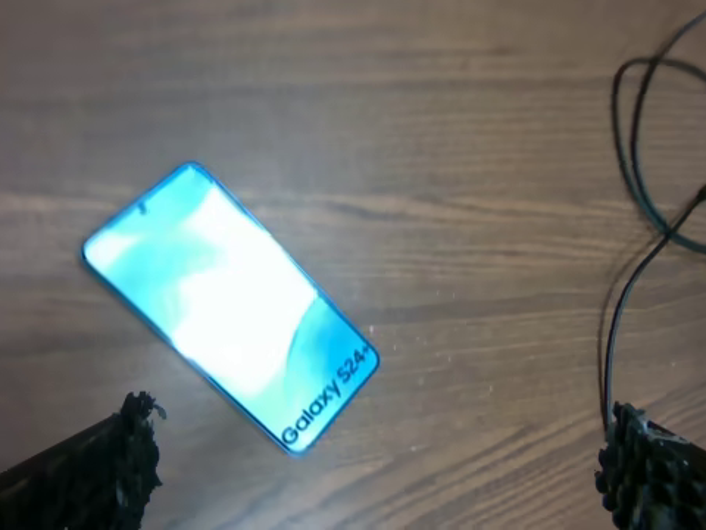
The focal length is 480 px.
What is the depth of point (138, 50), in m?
0.256
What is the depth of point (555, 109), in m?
0.383
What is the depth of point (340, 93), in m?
0.304
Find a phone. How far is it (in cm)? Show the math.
Location: (186, 255)
Edges: (132, 204), (344, 406)
Span in the image = √((344 - 132)² + (406 - 204)²) = 293 px
True span ≈ 15.6 cm
Distance = focal length × true span / span in the image = 480 × 15.6 / 293 = 25.6 cm
